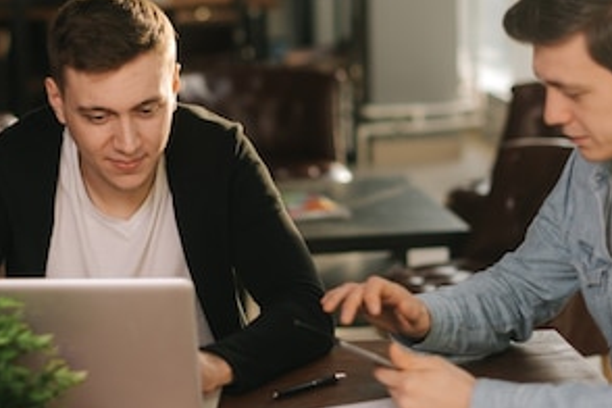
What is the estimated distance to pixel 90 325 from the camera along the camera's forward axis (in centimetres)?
215

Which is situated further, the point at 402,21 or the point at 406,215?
the point at 402,21

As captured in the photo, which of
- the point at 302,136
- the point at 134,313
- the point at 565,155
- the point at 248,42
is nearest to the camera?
the point at 134,313

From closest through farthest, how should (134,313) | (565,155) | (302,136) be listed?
1. (134,313)
2. (565,155)
3. (302,136)

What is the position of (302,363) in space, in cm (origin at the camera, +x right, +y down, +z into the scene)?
(-1, 25, 259)

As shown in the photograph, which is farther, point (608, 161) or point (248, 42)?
point (248, 42)

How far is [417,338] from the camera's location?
2561 mm

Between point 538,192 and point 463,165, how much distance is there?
529cm

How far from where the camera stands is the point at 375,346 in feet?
9.01

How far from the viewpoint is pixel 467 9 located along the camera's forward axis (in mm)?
11836

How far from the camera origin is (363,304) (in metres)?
2.50

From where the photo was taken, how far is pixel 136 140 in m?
2.67

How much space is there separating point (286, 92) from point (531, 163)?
1980 millimetres

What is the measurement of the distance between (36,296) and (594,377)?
846mm

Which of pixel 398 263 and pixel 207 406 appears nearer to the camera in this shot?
pixel 207 406

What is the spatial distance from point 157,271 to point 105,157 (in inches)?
10.8

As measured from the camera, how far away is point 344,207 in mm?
4908

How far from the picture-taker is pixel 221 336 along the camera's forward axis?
294 centimetres

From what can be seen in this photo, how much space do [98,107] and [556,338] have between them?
84cm

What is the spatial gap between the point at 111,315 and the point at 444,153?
8.12 m

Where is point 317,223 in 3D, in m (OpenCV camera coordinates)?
(0.03, 0.06, 4.66)

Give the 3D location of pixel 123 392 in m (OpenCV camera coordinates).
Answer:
(-0.25, 0.25, 2.21)

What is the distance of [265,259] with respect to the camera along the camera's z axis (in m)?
2.84
